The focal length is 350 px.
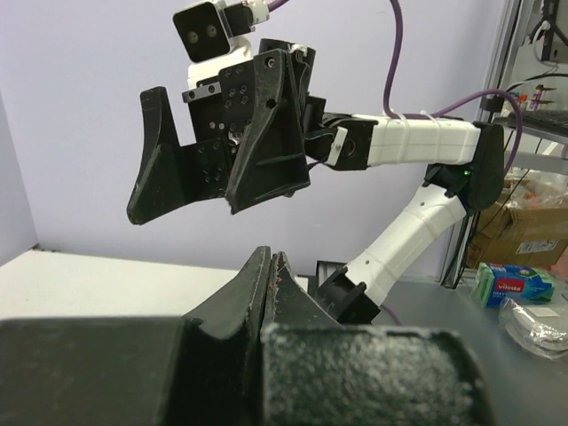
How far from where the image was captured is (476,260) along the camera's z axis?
2.886 ft

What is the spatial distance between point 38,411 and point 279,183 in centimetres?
22.2

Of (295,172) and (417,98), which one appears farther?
(417,98)

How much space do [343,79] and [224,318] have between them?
700 millimetres

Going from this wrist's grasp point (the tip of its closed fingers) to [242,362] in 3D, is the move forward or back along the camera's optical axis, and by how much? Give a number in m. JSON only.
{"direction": "back", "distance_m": 0.097}

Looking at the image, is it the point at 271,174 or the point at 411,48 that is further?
the point at 411,48

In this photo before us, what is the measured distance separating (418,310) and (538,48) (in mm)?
487

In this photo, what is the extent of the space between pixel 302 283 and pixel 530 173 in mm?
727

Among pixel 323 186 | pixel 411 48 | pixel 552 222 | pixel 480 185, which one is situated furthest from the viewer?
pixel 552 222

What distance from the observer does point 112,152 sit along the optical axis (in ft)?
2.623

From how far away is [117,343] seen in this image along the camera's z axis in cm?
3.3

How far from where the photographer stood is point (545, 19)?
0.468 meters

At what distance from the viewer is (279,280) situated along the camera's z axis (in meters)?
0.107

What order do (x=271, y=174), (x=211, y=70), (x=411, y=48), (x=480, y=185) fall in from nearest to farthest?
(x=271, y=174) → (x=211, y=70) → (x=480, y=185) → (x=411, y=48)

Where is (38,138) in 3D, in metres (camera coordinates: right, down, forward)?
(-0.567, -0.184, 0.803)

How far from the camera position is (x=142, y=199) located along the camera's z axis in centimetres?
24.8

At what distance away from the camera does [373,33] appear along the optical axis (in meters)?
0.660

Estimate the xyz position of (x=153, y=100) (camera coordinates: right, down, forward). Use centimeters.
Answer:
(-10.5, -9.5, 28.4)

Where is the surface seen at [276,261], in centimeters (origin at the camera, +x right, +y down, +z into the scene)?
(-0.2, 1.6, 12.8)

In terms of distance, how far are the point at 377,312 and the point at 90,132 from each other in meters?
0.720

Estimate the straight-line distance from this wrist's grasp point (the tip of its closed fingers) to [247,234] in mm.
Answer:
702

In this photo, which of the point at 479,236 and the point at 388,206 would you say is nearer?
the point at 388,206

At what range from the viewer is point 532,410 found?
0.500m

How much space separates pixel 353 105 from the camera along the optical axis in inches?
28.06

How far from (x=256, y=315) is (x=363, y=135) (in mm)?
337

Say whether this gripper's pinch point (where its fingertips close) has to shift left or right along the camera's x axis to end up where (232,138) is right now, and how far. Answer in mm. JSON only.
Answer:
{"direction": "left", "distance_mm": 36}

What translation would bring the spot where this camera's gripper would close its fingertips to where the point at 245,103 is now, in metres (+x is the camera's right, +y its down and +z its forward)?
(-0.024, -0.108, 0.128)
